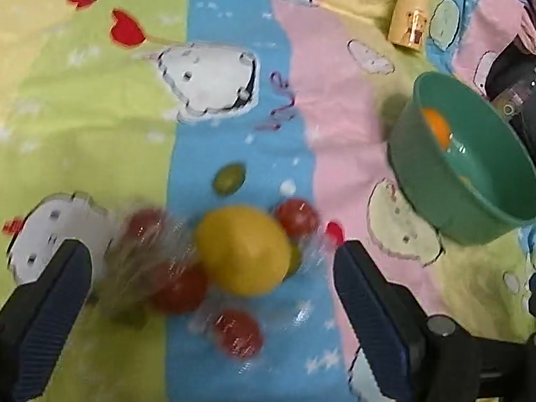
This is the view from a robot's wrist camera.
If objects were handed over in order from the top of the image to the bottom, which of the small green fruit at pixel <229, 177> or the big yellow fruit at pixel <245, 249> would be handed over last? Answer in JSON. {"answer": "the big yellow fruit"}
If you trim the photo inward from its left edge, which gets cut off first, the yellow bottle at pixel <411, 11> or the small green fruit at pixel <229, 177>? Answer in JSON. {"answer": "the small green fruit"}
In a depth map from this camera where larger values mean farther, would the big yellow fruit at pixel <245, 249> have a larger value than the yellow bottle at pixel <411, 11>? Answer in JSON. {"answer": "no"}
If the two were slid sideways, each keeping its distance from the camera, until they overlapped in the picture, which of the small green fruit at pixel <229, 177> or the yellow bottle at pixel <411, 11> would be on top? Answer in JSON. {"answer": "the small green fruit"}
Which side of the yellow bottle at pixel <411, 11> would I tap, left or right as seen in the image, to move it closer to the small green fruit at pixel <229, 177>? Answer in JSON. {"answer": "right"}
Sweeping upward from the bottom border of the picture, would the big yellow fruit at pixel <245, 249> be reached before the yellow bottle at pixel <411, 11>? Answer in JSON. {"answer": "yes"}
